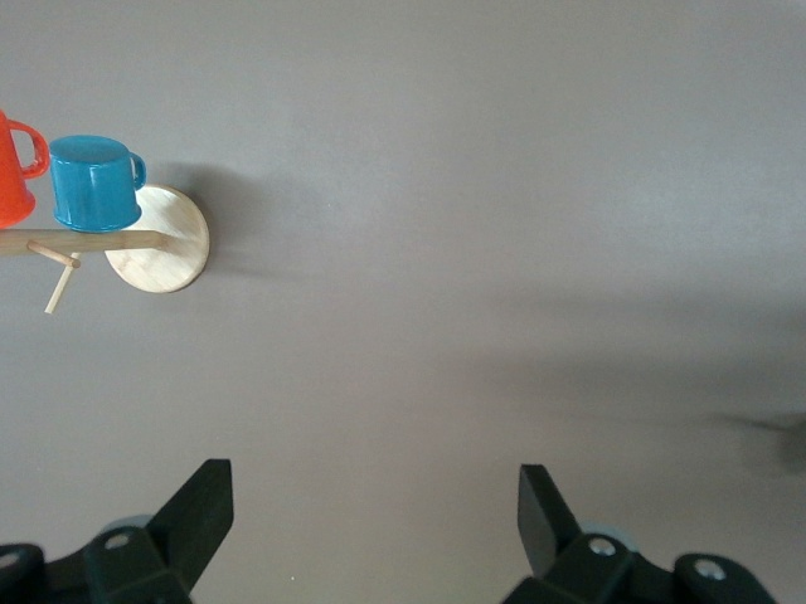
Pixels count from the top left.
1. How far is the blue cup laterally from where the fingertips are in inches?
left by 10.5 inches
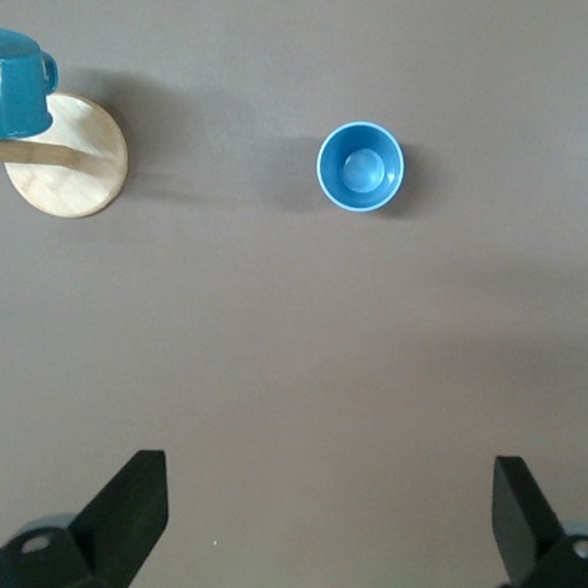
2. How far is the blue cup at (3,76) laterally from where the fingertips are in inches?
left by 10.9 inches
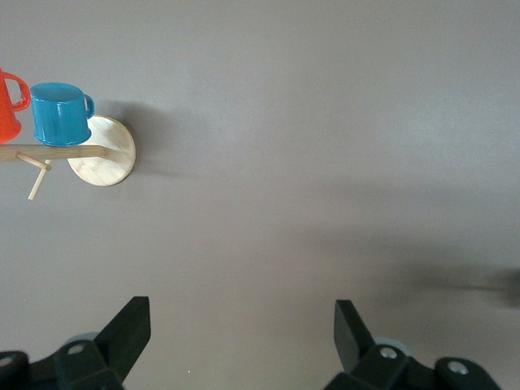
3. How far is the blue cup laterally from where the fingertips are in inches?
left by 10.4 inches
